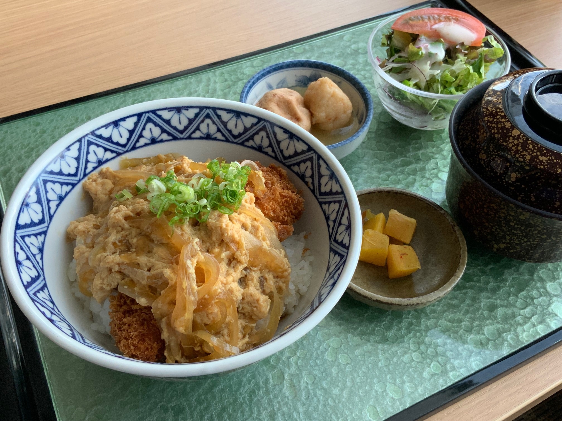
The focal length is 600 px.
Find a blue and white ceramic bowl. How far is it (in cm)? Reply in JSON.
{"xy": [303, 80], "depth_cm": 47.1}
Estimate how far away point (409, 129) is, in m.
0.457
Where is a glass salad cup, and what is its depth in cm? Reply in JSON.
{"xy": [415, 98], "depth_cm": 43.1}
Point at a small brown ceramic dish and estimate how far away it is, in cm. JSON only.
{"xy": [427, 247], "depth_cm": 39.1}
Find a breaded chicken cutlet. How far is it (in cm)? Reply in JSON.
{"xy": [141, 317], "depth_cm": 31.4}
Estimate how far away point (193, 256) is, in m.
0.306
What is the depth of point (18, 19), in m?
0.530
